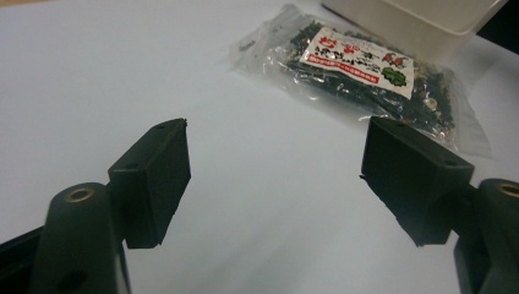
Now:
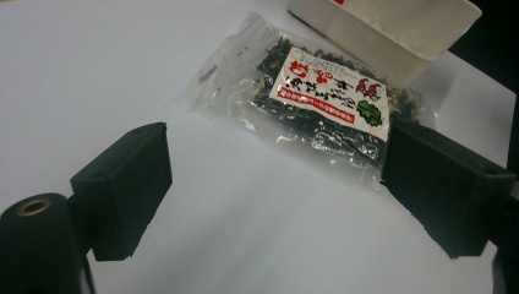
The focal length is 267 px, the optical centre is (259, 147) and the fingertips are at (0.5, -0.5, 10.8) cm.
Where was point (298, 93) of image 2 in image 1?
[325, 59]
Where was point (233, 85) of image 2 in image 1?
[268, 51]
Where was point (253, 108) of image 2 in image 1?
[285, 68]
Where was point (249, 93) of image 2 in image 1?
[282, 57]
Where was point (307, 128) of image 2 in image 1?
[333, 85]
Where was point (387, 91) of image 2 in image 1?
[414, 63]
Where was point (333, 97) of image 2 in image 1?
[359, 63]
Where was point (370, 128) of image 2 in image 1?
[393, 87]
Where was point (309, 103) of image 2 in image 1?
[335, 66]
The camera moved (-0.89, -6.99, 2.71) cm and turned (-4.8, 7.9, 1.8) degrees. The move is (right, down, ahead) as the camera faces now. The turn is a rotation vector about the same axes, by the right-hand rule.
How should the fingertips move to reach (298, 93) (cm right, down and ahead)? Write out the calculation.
Match in image 1: (325, 59)
Lens distortion: small
Without the rotation = (325, 59) rotated by (4.8, -7.9, -1.8) degrees = (285, 34)
Disparity in y = 34 - 93 = -59 px
Pixels from centre = 34 - 147 = -113 px
Depth = (focal length * move down - pixels from centre * move ahead) / disparity = (267 * (-6.99) - (-113) * 2.71) / (-59) = (-1866.33 - (-306.23)) / (-59) = -1560.1 / (-59) = 26.4 cm
Right of the camera = (x - centre x) * depth / focal length = (298 - 259) * 26.4 / 267 = 3.9 cm
Down from the camera = (y - centre y) * depth / focal length = (93 - 147) * 26.4 / 267 = -5.3 cm
Offset = (right, down, depth) - fingertips = (3.9, -5.3, 26.4) - (0.5, -0.5, 10.8) = (3.4, -4.8, 15.6) cm
Between the fingers? no
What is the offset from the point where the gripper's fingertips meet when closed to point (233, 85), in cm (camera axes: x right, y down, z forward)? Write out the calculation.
Match in image 1: (268, 51)
Lens distortion: small
Without the rotation = (268, 51) rotated by (4.8, -7.9, -1.8) degrees = (227, 25)
Disparity in y = 25 - 85 = -60 px
Pixels from centre = 25 - 147 = -122 px
Depth = (focal length * move down - pixels from centre * move ahead) / disparity = (267 * (-6.99) - (-122) * 2.71) / (-60) = (-1866.33 - (-330.62)) / (-60) = -1535.71 / (-60) = 25.6 cm
Right of the camera = (x - centre x) * depth / focal length = (233 - 259) * 25.6 / 267 = -2.5 cm
Down from the camera = (y - centre y) * depth / focal length = (85 - 147) * 25.6 / 267 = -5.9 cm
Offset = (right, down, depth) - fingertips = (-2.5, -5.9, 25.6) - (0.5, -0.5, 10.8) = (-3.0, -5.4, 14.8) cm
Between the fingers? no
